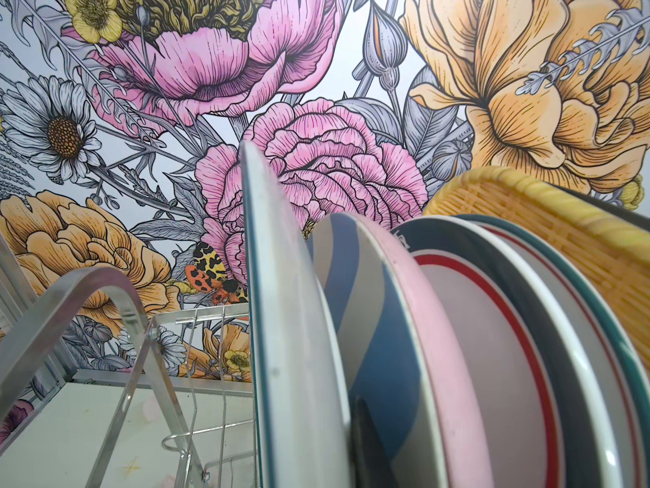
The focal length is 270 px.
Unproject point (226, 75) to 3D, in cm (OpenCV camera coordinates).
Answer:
(-11.2, -17.8, 32.5)

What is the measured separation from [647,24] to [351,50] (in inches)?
12.11

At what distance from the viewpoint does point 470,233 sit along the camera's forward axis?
0.13 m

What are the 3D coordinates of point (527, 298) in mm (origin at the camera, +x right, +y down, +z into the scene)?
(78, 20, 100)

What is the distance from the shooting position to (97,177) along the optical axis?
386mm

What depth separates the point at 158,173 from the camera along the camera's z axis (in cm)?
37.9

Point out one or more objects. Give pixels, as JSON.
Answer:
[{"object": "red ring", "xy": [520, 332]}]

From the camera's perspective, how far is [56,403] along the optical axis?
490 millimetres

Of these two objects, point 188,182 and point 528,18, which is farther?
point 188,182

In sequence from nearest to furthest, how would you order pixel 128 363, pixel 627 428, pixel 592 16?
pixel 627 428 < pixel 592 16 < pixel 128 363

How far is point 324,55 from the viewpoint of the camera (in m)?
0.31

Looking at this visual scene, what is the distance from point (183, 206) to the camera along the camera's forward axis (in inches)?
15.68

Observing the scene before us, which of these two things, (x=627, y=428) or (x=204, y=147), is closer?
(x=627, y=428)

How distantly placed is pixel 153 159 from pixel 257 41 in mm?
192

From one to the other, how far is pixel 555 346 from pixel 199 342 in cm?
54.6

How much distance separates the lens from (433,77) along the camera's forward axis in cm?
31.2

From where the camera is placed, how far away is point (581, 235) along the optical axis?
123mm

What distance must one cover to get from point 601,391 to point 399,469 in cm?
7.4
